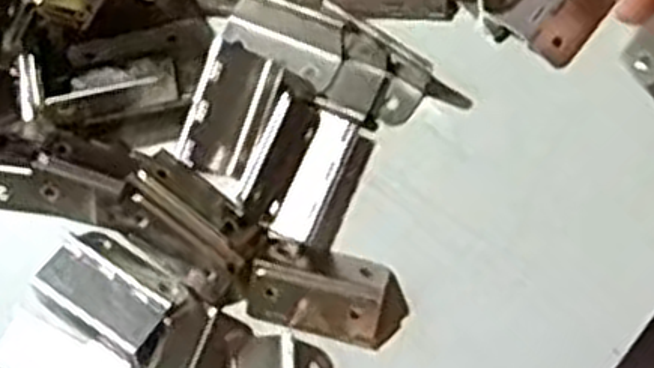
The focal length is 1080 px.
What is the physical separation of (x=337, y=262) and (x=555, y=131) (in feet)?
0.27

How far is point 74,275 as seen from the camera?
0.33m

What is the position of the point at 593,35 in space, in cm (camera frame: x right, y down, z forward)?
(8.8, -4.9, 35.7)

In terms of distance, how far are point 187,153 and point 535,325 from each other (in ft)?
0.40

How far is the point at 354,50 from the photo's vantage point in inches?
13.99

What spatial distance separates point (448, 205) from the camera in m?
0.35

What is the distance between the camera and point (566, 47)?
35.6 cm

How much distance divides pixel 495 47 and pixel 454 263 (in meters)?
0.07

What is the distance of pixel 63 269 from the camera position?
331 mm

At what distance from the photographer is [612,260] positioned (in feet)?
1.12

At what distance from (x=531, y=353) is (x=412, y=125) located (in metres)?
0.08

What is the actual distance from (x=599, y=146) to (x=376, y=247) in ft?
0.26

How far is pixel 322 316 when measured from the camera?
33.8 centimetres

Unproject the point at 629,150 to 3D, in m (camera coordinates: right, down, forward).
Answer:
(0.098, -0.011, 0.349)

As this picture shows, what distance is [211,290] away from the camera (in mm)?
338

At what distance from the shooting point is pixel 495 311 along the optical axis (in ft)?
1.11

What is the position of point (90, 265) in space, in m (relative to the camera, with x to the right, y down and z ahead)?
(-0.071, 0.025, 0.328)

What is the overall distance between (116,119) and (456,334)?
129 mm
